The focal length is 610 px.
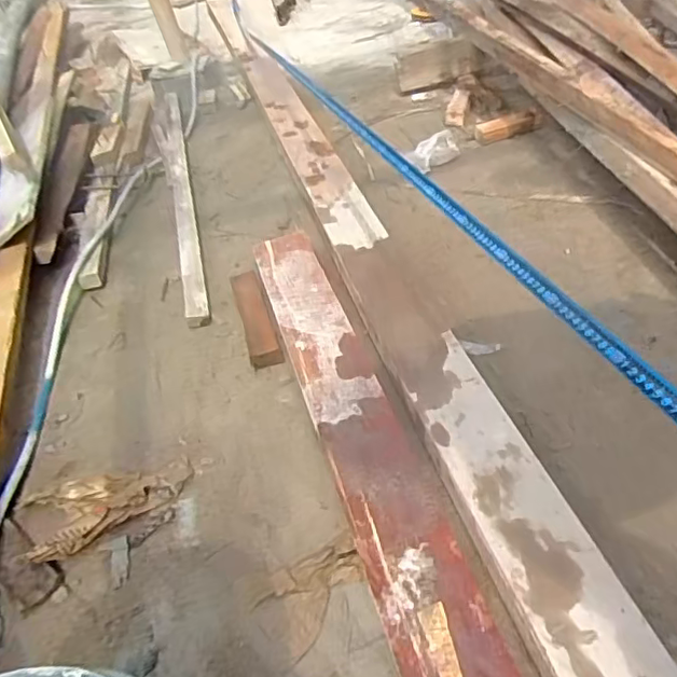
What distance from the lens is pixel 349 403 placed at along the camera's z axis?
1004 millimetres

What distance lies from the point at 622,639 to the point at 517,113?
5.009 feet

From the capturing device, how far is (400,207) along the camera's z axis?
1.610 m

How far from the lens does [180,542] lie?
0.968 metres

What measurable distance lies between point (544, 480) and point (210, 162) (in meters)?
1.527

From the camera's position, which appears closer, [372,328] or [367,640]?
[367,640]

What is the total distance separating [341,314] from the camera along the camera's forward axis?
3.894 ft

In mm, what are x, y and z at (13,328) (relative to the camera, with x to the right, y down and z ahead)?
(-651, -20, 1353)

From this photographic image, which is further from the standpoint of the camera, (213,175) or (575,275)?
(213,175)

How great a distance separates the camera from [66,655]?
888 millimetres

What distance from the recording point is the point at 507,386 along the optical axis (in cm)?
103.9

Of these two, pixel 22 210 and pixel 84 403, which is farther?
pixel 22 210

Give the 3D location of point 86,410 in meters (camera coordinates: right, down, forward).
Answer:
(-0.472, 0.138, 1.249)

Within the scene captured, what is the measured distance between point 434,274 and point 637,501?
634 millimetres

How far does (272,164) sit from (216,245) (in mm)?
441

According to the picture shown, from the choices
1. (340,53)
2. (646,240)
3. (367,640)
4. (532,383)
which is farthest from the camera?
(340,53)

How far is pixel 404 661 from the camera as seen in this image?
0.691m

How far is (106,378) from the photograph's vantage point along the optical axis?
1.310 meters

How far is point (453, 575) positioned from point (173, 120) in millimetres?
1938

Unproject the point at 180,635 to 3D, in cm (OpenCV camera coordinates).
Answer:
(-20.8, 40.4, 86.5)

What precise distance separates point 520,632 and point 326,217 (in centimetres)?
100.2

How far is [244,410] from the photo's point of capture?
1160mm

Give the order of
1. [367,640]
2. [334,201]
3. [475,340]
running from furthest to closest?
[334,201] → [475,340] → [367,640]
